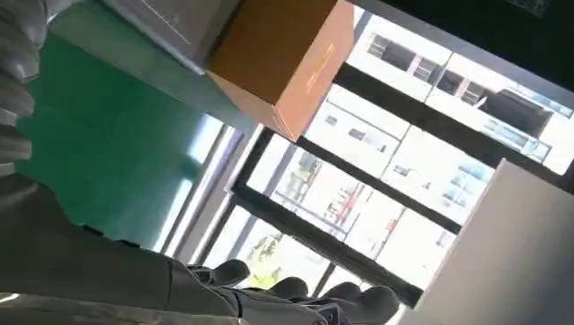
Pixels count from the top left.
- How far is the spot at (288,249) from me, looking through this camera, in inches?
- ~115.0 inches.
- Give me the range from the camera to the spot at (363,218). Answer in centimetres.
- ~281.0 centimetres.
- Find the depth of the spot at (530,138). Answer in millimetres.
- ~2645 millimetres.
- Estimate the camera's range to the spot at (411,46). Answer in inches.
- ~110.0 inches.
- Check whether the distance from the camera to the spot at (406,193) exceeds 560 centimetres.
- Nope.
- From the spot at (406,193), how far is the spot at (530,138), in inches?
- ~35.8 inches.
